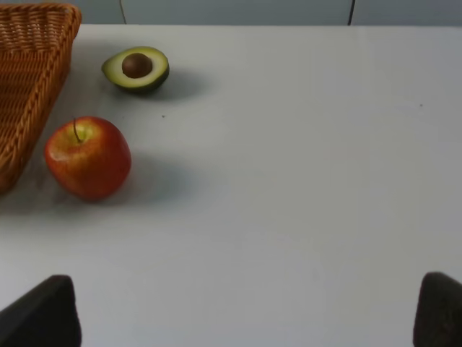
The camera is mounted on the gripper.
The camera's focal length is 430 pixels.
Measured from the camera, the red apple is 41cm away.
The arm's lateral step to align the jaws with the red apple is 14cm left.
